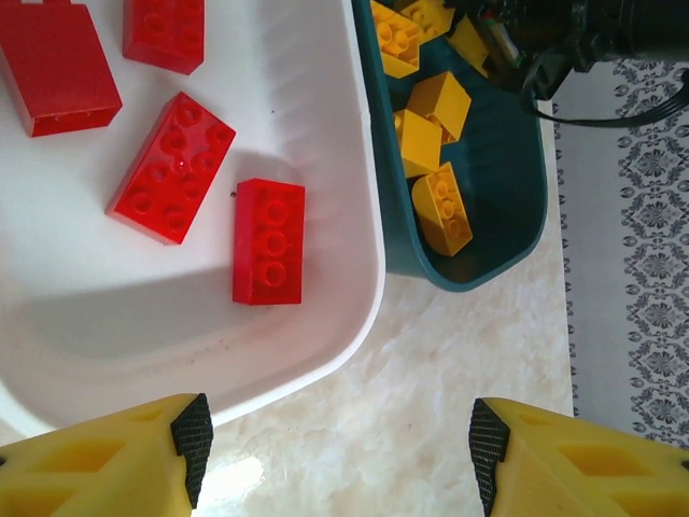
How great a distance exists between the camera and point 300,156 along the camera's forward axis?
0.237 meters

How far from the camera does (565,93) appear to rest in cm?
53.7

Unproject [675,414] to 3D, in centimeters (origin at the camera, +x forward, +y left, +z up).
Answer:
(50.0, -40.4, -18.1)

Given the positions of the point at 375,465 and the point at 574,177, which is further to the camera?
the point at 574,177

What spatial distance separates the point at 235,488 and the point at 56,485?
0.661ft

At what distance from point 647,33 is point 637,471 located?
0.198 metres

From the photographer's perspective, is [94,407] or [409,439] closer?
[94,407]

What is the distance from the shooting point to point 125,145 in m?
0.195

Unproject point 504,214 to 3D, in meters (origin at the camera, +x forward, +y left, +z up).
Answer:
(0.341, -0.135, 0.038)

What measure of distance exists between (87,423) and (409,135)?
24.5 centimetres

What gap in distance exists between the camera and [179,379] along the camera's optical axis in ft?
0.628

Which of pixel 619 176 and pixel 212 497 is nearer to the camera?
pixel 212 497

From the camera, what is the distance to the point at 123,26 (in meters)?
0.192

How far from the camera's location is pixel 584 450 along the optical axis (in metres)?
0.070

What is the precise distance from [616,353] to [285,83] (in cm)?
53.8

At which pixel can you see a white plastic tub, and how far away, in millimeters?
(334, 140), 219 millimeters

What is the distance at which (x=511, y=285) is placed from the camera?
41.8 centimetres

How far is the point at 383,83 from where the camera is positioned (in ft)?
0.705
